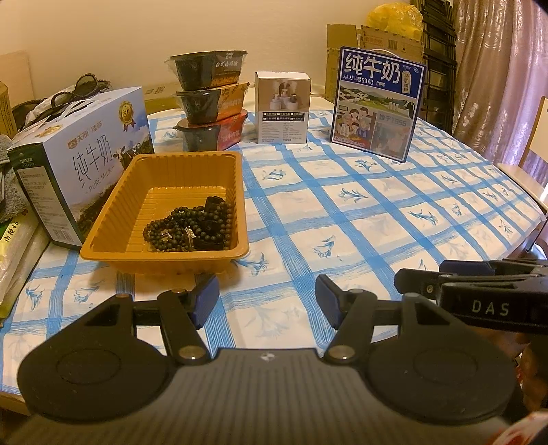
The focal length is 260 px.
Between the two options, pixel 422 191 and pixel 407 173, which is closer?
pixel 422 191

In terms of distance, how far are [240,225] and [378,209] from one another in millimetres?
270

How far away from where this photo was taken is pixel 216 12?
0.960 metres

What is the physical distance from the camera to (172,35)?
3.193 feet

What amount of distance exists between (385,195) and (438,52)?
1757mm

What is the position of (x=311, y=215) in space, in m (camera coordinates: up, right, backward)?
(0.001, 0.074, -0.420)

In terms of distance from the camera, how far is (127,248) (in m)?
0.342

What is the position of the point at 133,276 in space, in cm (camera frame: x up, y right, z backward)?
(-8.0, -18.0, -30.4)

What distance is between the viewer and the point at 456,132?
1.559 metres

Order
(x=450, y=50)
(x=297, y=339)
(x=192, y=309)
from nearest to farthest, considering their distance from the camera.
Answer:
(x=192, y=309)
(x=297, y=339)
(x=450, y=50)

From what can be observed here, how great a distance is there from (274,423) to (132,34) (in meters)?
1.440

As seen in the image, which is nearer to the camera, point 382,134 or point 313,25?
point 382,134

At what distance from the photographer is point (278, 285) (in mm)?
306

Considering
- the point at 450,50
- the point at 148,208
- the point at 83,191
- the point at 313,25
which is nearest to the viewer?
the point at 83,191

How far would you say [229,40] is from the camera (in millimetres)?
1085

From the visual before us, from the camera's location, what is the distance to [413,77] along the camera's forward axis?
47.7cm

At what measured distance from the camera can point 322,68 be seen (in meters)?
1.319

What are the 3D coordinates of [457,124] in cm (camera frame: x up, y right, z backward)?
(73.6, 153.4, -151.8)

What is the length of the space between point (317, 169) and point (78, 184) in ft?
1.529

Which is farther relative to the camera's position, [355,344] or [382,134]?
[382,134]

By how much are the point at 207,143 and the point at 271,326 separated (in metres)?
0.456

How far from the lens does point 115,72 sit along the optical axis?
0.980 meters

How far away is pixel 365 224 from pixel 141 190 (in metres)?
0.402
